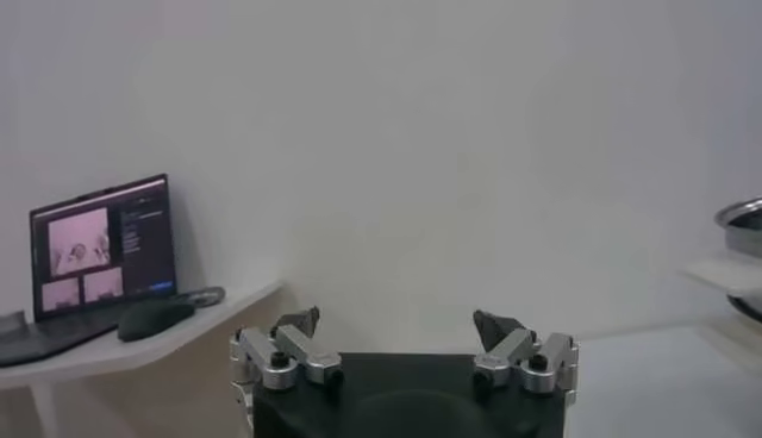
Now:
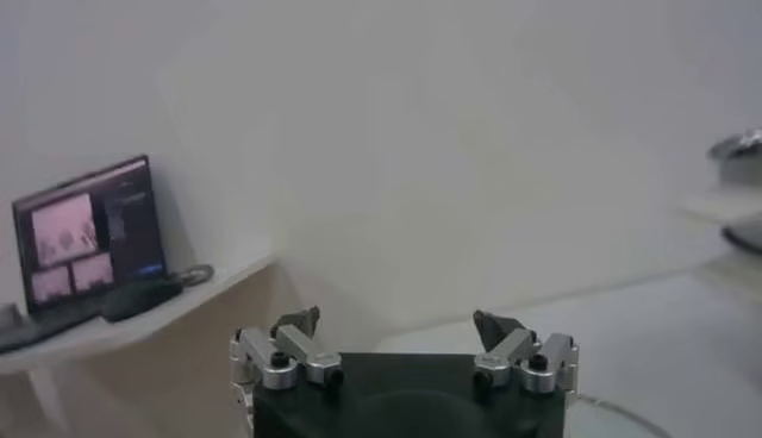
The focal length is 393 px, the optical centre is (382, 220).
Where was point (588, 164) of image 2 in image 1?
[596, 211]
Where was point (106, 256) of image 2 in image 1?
[118, 270]
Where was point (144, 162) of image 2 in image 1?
[163, 181]
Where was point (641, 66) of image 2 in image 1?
[649, 120]
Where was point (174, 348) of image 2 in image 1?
[175, 365]
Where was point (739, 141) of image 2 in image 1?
[746, 205]
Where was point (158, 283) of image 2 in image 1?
[172, 304]
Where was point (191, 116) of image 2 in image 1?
[212, 139]
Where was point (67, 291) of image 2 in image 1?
[76, 301]
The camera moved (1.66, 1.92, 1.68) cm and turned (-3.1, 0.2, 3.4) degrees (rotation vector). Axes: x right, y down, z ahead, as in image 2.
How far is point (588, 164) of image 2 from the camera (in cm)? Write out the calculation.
Match in image 1: (596, 211)
Lens distortion: small
With the camera's turn undone = (596, 211) rotated by (3.1, -0.2, -3.4) degrees = (593, 177)
Disparity in y = 177 − 164 = 13 px
Pixels from centre = 177 − 220 = -43 px
Depth = (focal length × move down − pixels from centre × move ahead) / disparity = (393 × 1.92 − (-43) × 1.68) / 13 = (754.56 − (-72.24)) / 13 = 826.8 / 13 = 63.6 cm
